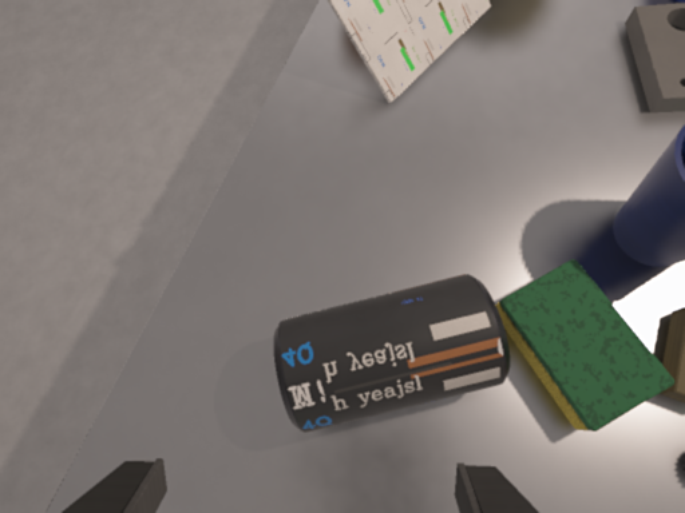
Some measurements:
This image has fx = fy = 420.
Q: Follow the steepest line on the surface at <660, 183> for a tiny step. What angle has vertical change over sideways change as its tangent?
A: 83°.
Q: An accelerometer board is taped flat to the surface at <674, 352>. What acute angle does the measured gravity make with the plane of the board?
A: 1°.
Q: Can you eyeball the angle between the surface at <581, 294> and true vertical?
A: 90°.
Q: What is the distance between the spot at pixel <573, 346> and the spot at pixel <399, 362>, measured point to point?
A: 11 centimeters.
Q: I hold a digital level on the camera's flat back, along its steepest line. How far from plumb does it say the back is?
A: 69°.
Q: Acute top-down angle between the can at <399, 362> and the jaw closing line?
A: 14°.
